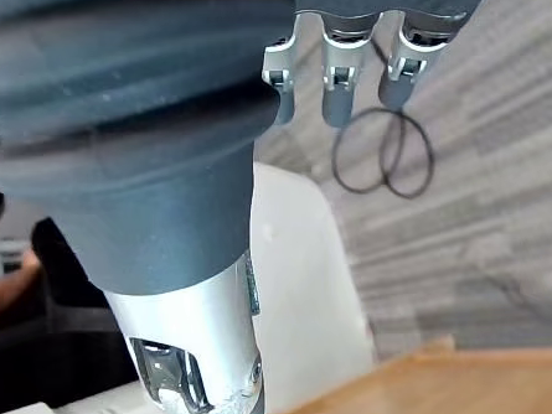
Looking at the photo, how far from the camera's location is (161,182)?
0.166ft

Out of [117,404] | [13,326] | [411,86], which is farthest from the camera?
[13,326]

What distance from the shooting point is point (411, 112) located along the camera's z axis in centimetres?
75.4

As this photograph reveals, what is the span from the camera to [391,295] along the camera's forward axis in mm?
814

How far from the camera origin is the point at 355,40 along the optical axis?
0.472ft

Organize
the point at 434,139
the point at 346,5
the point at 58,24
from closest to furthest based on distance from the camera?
the point at 58,24 < the point at 346,5 < the point at 434,139

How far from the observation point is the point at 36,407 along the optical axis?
0.526 m

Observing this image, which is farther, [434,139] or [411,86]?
[434,139]

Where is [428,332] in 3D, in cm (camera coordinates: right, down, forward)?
(30.2, 25.0, 74.5)

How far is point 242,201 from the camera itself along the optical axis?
2.49 inches

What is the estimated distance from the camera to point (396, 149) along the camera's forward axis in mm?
787

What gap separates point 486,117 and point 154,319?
0.704 metres

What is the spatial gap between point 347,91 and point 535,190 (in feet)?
1.790

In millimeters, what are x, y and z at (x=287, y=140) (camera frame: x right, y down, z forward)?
(32, -193, 1091)

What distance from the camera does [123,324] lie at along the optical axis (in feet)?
0.218

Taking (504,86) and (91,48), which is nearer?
(91,48)

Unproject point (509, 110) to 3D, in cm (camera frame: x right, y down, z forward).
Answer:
(37.3, -15.4, 60.5)

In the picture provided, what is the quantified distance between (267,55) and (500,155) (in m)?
0.604

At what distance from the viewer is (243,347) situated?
0.075 meters

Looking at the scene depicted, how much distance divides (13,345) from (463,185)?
1.061 meters

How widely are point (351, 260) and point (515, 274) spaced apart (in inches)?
14.20

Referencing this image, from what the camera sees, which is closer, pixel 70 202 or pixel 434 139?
pixel 70 202

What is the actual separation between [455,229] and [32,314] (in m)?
1.025
